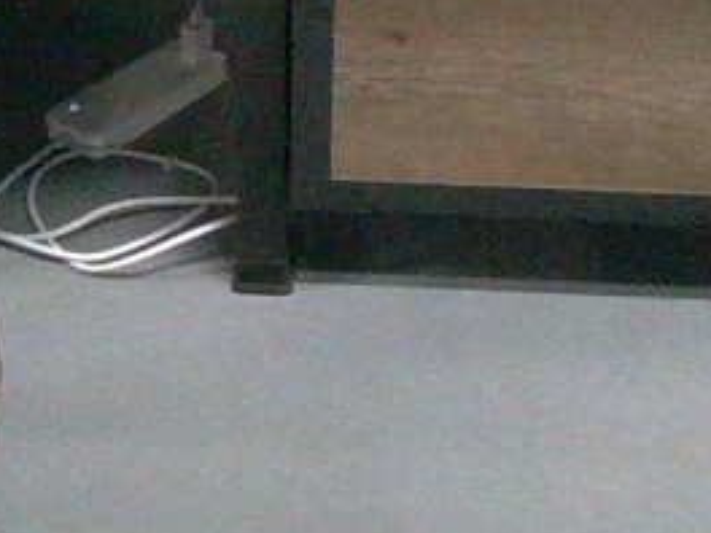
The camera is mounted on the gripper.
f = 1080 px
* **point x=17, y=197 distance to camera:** 0.97 metres
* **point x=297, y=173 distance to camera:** 0.80 metres
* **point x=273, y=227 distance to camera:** 0.84 metres
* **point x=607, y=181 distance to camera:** 0.79 metres
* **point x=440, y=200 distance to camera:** 0.81 metres
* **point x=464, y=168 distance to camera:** 0.79 metres
